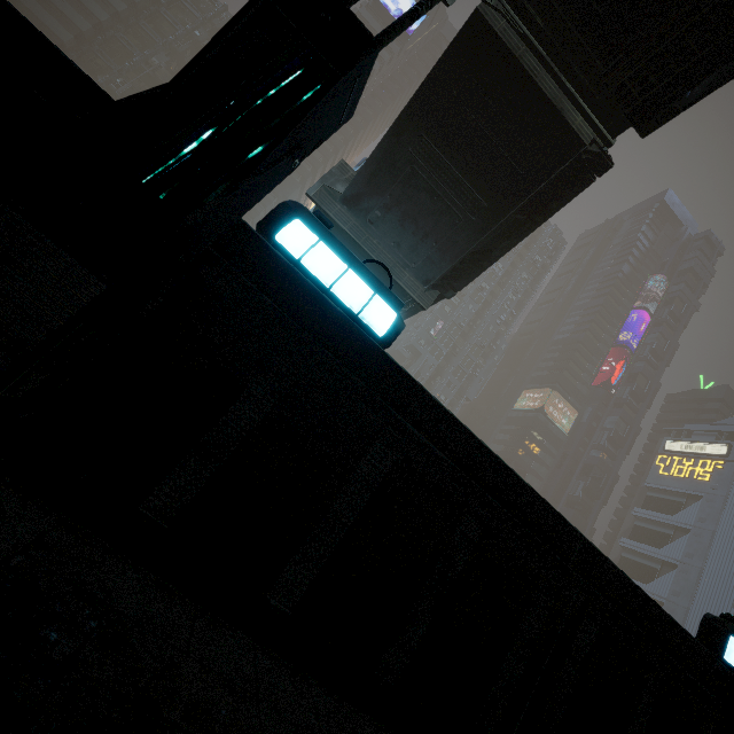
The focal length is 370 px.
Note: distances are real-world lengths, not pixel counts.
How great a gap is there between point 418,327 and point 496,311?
15.6 m

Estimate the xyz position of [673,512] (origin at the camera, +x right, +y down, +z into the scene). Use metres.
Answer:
(50.44, 23.85, 60.34)

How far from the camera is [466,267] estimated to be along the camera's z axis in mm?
12328

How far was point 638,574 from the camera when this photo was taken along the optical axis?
58.1m

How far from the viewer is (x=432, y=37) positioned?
2987 inches

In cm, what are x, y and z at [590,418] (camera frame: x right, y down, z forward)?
(4657, 1066, 7662)

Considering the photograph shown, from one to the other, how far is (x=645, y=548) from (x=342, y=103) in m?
79.0

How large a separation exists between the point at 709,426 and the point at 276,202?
88148 mm

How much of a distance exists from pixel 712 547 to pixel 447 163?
70965mm

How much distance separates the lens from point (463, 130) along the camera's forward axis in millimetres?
10000

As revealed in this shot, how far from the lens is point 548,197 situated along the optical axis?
10375 millimetres

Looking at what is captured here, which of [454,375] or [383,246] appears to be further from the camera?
[454,375]

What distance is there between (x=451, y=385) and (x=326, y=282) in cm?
6721

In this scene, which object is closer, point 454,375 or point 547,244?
point 454,375

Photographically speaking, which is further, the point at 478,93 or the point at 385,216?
the point at 385,216

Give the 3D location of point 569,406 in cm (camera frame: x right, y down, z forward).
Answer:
(4330, 846, 7850)

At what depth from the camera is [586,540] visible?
10.9ft

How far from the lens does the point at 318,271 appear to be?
8.81ft

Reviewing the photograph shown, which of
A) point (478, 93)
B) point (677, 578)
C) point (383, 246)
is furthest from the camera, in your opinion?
point (677, 578)

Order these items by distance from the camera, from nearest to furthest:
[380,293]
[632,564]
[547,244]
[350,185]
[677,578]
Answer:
[380,293] → [350,185] → [677,578] → [632,564] → [547,244]

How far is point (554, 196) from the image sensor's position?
1038 cm

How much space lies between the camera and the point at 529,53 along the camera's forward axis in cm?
900

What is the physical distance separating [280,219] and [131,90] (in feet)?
237
